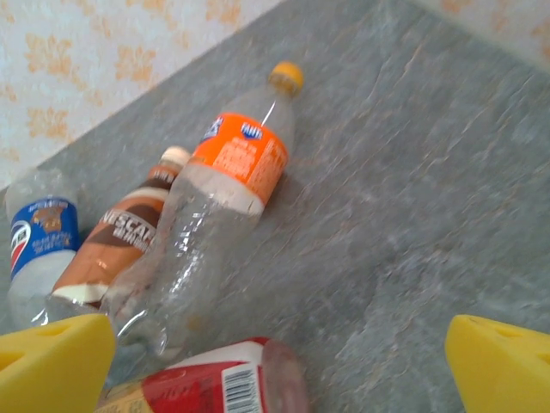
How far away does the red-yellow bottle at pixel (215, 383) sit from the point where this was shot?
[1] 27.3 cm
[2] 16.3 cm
2
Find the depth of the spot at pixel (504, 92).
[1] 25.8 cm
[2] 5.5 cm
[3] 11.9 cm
1
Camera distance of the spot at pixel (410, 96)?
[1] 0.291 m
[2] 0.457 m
1
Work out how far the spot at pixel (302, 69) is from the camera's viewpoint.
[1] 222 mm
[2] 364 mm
2
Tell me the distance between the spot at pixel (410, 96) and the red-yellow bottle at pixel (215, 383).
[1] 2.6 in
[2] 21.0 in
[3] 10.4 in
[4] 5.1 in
3
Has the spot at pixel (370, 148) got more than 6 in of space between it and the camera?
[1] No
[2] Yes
2
